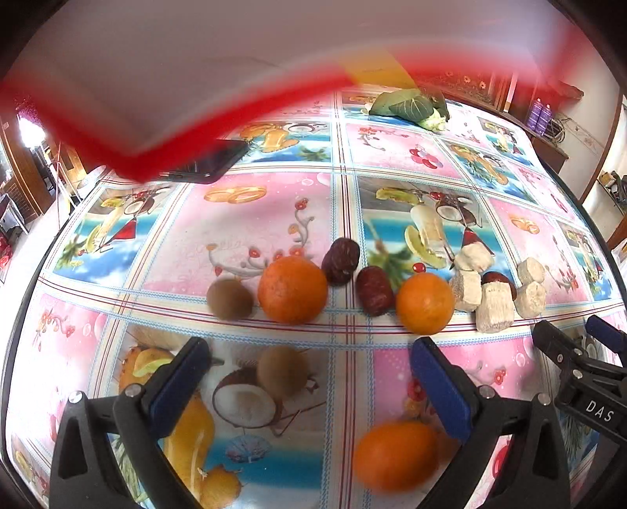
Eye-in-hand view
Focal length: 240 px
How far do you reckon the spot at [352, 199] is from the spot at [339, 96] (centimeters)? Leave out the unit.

31.1

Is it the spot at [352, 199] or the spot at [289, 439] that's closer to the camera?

spot at [289, 439]

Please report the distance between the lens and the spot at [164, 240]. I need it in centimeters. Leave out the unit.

15.4

